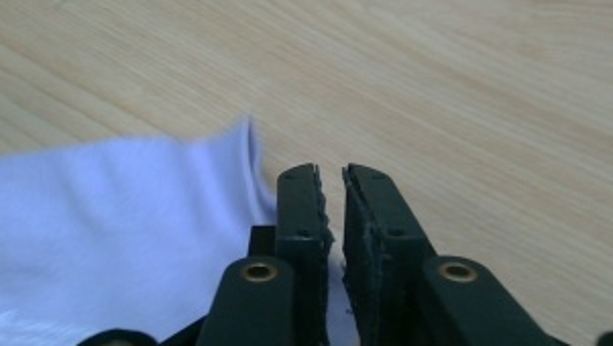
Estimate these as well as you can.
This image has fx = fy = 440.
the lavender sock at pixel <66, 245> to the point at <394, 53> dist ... 0.142 metres
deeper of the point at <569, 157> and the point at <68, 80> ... the point at <68, 80>
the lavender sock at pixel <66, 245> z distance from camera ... 0.145 metres
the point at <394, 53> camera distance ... 0.182 metres
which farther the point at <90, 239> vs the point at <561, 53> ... the point at <561, 53>
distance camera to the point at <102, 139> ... 0.174 metres
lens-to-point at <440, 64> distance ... 0.177 metres
